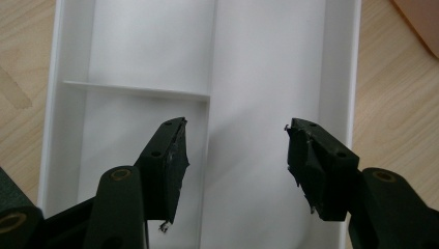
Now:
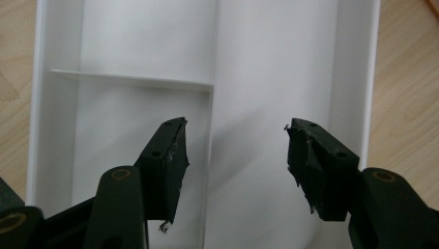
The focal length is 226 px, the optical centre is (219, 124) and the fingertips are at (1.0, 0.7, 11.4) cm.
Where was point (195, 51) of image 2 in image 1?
[193, 63]
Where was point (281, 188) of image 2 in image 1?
[274, 188]
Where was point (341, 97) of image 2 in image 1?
[328, 103]
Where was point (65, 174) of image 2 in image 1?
[72, 176]
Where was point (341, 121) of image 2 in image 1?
[328, 126]
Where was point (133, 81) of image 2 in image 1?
[136, 91]
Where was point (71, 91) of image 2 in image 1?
[80, 100]
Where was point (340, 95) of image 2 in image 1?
[327, 102]
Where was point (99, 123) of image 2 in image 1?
[104, 129]
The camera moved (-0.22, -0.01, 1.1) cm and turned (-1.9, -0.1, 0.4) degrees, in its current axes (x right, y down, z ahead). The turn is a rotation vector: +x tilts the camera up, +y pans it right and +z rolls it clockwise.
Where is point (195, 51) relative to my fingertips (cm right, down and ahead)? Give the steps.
In image 1: (193, 63)
Lens distortion: small
Without the rotation = (193, 63) rotated by (1.9, 0.1, -0.4) degrees = (193, 55)
Disparity in y = 55 − 51 = 4 px, too small to triangulate
Depth ≈ 13.3 cm
Right of the camera = (x − centre x) × depth / focal length = (195 − 219) × 13.3 / 226 = -1.4 cm
Down from the camera = (y − centre y) × depth / focal length = (51 − 124) × 13.3 / 226 = -4.3 cm
From the fingertips = (right, down, depth) − fingertips = (-1.4, -4.3, 13.3) − (1.0, 0.7, 11.4) = (-2.4, -5.0, 1.9) cm
Is that point where the fingertips would close? no
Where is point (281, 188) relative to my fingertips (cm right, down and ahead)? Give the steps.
In image 1: (274, 188)
Lens distortion: small
Without the rotation = (274, 188) rotated by (1.9, 0.1, -0.4) degrees = (274, 180)
Disparity in y = 180 − 188 = -8 px, too small to triangulate
Depth ≈ 14.2 cm
Right of the camera = (x − centre x) × depth / focal length = (281 − 219) × 14.2 / 226 = 3.9 cm
Down from the camera = (y − centre y) × depth / focal length = (188 − 124) × 14.2 / 226 = 4.0 cm
From the fingertips = (right, down, depth) − fingertips = (3.9, 4.0, 14.2) − (1.0, 0.7, 11.4) = (2.9, 3.3, 2.8) cm
Is that point where the fingertips would close? no
